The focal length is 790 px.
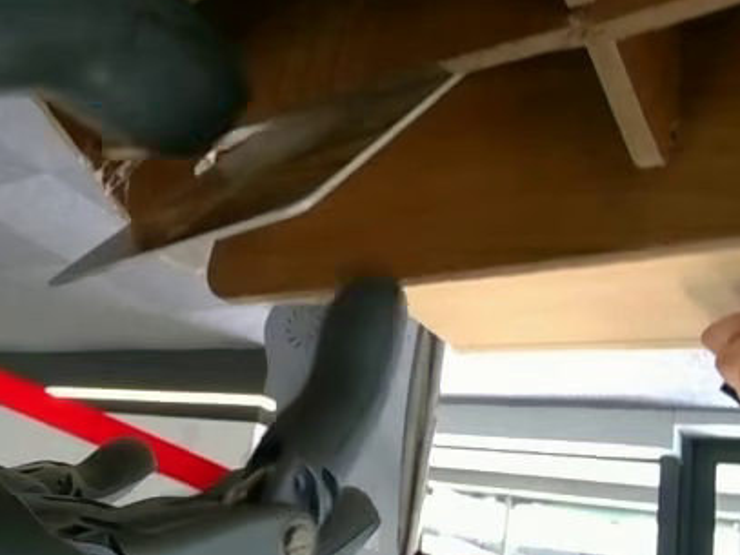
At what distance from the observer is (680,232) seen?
121 mm

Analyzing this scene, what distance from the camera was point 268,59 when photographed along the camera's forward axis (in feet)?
0.48

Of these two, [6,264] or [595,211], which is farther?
[6,264]

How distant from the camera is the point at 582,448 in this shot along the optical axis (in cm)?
350.5

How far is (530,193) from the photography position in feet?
0.45

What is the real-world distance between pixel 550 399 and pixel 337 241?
3.54m

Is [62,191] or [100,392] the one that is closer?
[62,191]

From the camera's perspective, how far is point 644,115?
0.12m

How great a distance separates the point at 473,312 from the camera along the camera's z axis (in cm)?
54.5

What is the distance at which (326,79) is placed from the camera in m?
0.14

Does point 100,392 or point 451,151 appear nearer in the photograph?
point 451,151

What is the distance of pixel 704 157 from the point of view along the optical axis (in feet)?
0.41

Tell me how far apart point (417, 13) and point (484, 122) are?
0.091ft

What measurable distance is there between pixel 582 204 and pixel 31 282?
3420 millimetres

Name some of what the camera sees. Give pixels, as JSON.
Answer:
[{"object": "thin flat card", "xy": [264, 179]}]

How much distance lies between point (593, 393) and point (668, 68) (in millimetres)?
3381

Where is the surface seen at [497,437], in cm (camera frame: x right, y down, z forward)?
(56.5, 73.7, 370.7)

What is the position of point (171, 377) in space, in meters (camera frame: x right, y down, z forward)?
(-0.981, 0.494, 3.759)
